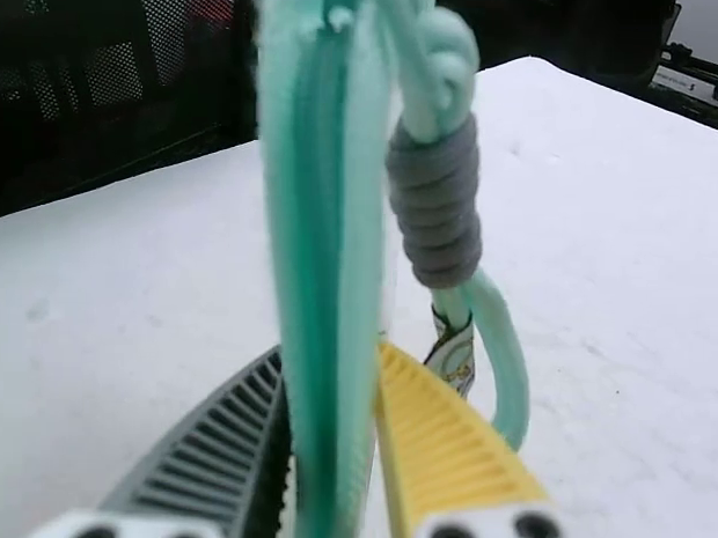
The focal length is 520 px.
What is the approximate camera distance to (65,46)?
0.507 metres

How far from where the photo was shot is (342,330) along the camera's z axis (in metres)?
0.108

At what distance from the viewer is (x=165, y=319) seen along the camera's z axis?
32.4 centimetres

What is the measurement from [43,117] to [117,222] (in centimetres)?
23.8

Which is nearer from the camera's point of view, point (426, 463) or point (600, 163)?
point (426, 463)

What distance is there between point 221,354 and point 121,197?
0.191 meters

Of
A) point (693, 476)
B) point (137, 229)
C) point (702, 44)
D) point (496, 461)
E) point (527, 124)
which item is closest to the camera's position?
point (496, 461)

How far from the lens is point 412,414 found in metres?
0.111

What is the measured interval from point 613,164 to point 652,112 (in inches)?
5.12

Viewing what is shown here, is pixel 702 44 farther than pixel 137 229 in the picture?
Yes

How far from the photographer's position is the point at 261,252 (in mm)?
371

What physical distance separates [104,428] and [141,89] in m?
0.437

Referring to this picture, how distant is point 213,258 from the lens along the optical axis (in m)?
0.366

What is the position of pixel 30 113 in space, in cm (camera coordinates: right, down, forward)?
(-33.4, -15.8, 53.2)

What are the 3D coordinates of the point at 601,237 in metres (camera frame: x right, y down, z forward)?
(0.181, -0.023, 0.391)

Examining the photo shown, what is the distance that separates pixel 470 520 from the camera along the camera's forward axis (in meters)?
0.079

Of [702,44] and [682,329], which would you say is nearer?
[682,329]

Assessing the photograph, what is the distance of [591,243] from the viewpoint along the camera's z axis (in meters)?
0.387

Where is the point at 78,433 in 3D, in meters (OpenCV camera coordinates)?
(-0.145, 0.085, 0.269)

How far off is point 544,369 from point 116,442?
0.235 metres

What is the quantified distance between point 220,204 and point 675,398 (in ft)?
1.093

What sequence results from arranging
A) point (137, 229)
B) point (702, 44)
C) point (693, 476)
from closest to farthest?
point (693, 476) < point (137, 229) < point (702, 44)

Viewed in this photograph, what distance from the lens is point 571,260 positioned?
37.2 centimetres
